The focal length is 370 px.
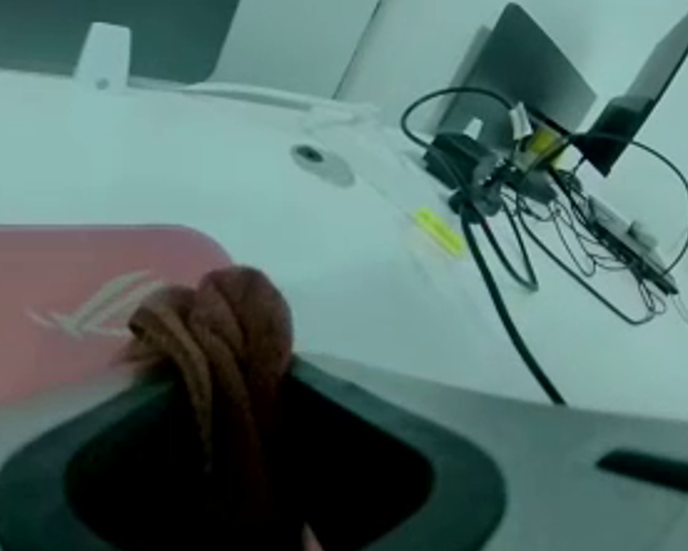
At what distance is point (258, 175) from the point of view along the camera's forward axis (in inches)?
10.58

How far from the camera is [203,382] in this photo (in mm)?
98

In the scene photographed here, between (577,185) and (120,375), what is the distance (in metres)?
1.093

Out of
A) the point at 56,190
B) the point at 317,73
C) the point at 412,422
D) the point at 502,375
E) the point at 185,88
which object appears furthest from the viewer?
the point at 317,73

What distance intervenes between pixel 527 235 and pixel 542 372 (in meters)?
0.294

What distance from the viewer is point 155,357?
0.322ft

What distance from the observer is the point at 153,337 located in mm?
99

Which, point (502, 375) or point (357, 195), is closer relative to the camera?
point (502, 375)

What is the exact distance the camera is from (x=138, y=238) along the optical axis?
0.167 metres

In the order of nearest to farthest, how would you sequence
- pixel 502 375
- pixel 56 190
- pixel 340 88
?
pixel 56 190
pixel 502 375
pixel 340 88

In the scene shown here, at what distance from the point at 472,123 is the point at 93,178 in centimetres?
65.3

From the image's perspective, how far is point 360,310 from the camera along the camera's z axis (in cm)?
22.5

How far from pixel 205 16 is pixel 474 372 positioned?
332 mm

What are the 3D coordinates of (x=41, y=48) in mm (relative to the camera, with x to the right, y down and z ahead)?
(-222, -163, 185)

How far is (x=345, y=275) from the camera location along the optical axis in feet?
0.787

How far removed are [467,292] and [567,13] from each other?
0.851m

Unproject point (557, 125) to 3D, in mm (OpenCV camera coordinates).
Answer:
(537, -333, 857)

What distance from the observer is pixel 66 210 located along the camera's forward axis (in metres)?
0.152

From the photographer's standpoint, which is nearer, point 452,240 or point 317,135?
point 452,240

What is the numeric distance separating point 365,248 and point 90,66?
257 mm

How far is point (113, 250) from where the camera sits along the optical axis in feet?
0.505

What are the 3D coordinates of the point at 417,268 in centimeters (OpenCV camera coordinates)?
(5.5, -0.5, 29.2)

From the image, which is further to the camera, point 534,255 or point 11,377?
point 534,255
